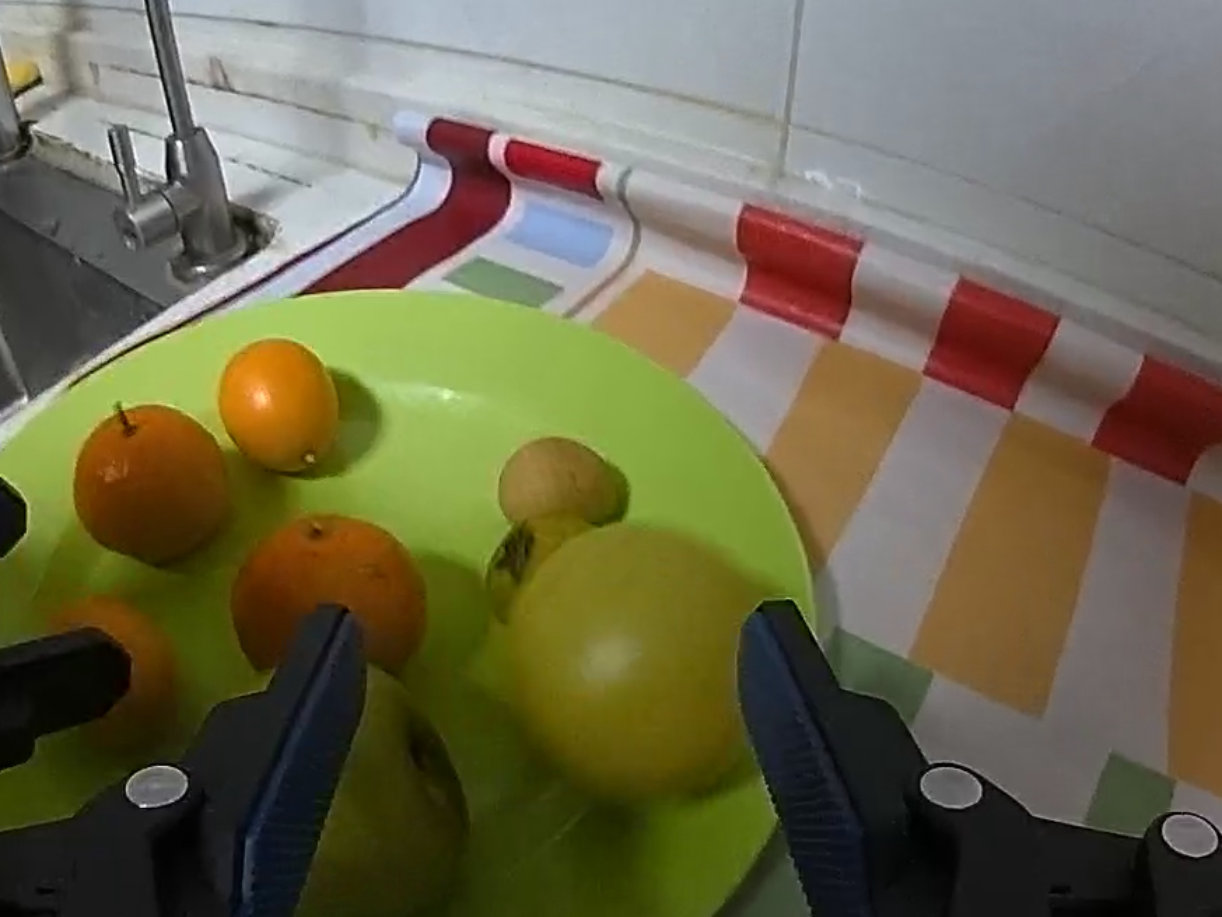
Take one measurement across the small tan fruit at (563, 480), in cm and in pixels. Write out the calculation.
Actual span ≈ 3.1 cm
Edges: (500, 479), (625, 481)
Span in the image = sqrt((625 - 500)^2 + (481 - 479)^2) = 125 px
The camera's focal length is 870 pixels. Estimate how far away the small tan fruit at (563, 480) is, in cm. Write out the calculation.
Depth = focal length * actual span / span in the image = 870 * 3.1 / 125 = 21.6 cm
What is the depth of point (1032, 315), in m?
0.231
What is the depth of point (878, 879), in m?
0.066
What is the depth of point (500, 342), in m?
0.257
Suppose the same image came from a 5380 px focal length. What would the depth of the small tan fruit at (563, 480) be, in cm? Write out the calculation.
Depth = focal length * actual span / span in the image = 5380 * 3.1 / 125 = 133.4 cm
